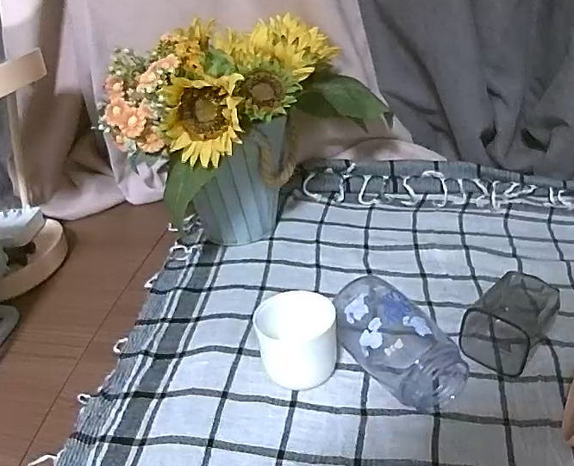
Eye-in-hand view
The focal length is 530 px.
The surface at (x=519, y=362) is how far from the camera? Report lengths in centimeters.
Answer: 44.7cm
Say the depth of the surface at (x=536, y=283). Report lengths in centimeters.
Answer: 46.6cm
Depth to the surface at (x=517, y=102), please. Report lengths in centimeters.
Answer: 65.6cm
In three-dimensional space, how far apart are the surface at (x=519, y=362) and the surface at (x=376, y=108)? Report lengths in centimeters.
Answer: 35.9cm
